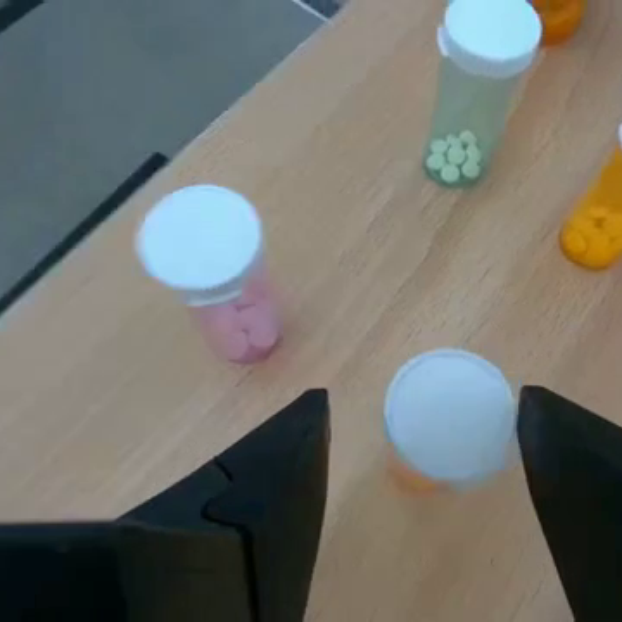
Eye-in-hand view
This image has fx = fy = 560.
Input: Please say which way the cap seen at (199, 239) must be moved horizontally for it to be centred in this photo.
Output: Right
Input: Considering only width, is the cap seen at (199, 239) too wide to pass between fingers opened to 5.6cm? Reply YES or NO.
Output: NO
